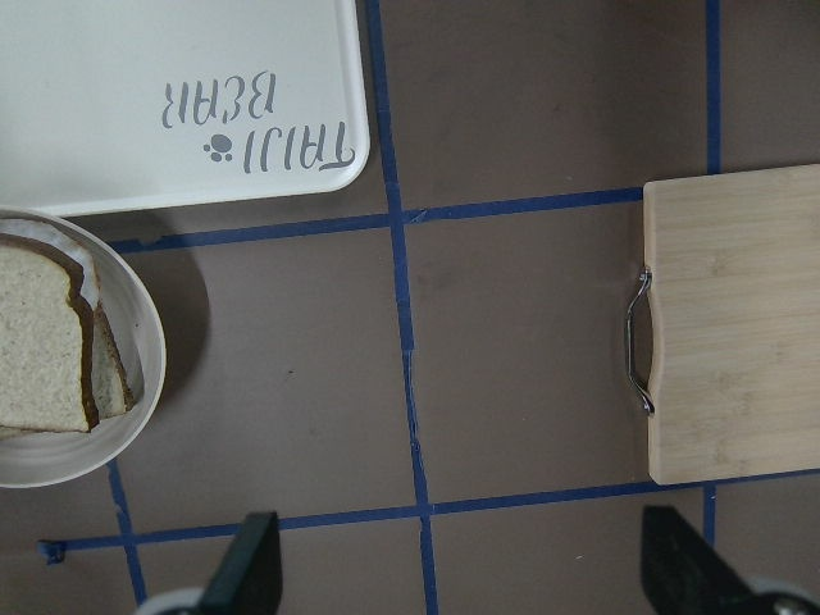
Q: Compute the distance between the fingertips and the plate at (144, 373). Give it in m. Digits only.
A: 0.365
